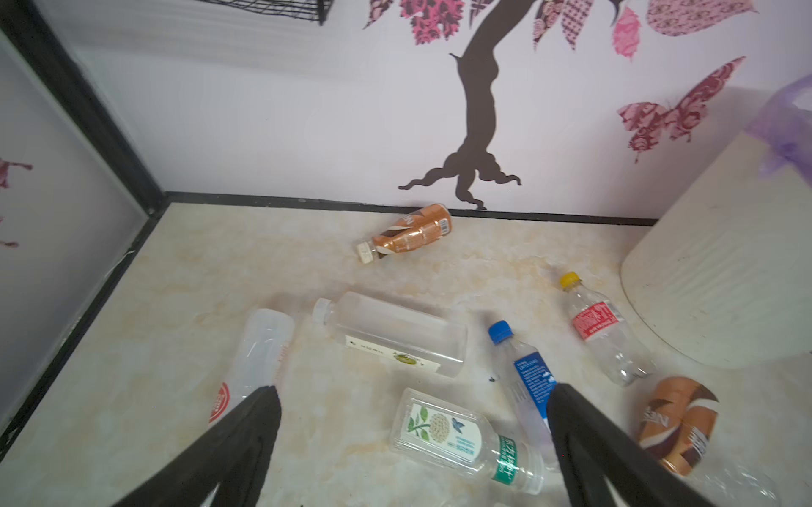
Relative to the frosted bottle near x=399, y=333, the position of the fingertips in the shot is lower.
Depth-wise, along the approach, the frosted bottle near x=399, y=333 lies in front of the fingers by 0.214 m.
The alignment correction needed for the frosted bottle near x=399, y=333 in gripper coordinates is 0.011 m to the left and 0.173 m down.
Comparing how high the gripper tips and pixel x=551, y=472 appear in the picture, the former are higher.
